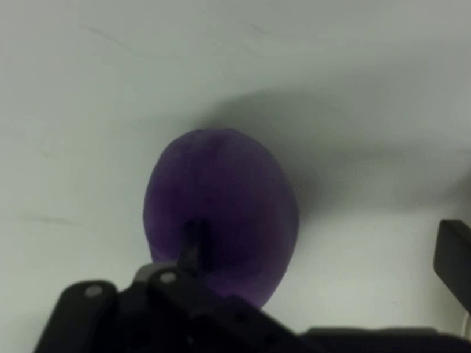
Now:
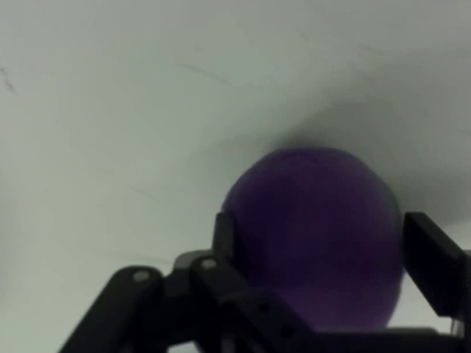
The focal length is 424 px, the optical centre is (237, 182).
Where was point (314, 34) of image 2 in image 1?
[210, 12]
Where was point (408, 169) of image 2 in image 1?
[286, 141]
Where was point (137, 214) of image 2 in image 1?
[34, 175]
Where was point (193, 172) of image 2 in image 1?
[92, 135]
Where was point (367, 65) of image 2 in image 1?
[255, 44]
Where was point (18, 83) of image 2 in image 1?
out of view
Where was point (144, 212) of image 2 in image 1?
[42, 173]
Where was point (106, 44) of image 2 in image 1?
[7, 0]
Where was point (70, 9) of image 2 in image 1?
out of view
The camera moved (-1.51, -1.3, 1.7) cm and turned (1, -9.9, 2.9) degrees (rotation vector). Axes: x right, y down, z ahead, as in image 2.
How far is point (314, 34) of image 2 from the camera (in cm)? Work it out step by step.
Match in image 1: (210, 12)
Lens distortion: small
With the camera's turn undone = (210, 12) rotated by (-1, 9.9, -2.9) degrees = (275, 20)
Shift in x = 275 − 314 = -39 px
Pixels from centre = 275 − 237 = 38 px
Depth = (focal length × move right − pixels from centre × move ahead) ÷ shift = (424 × (-1.51) − 38 × 1.7) ÷ (-39) = (-640.24 − 64.6) ÷ (-39) = -704.84 ÷ (-39) = 18.1 cm
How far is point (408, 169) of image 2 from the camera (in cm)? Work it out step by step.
Match in image 1: (286, 141)
Lens distortion: small
With the camera's turn undone = (286, 141) rotated by (-1, 9.9, -2.9) degrees = (360, 143)
Shift in x = 360 − 408 = -48 px
Pixels from centre = 360 − 237 = 123 px
Depth = (focal length × move right − pixels from centre × move ahead) ÷ shift = (424 × (-1.51) − 123 × 1.7) ÷ (-48) = (-640.24 − 209.1) ÷ (-48) = -849.34 ÷ (-48) = 17.7 cm
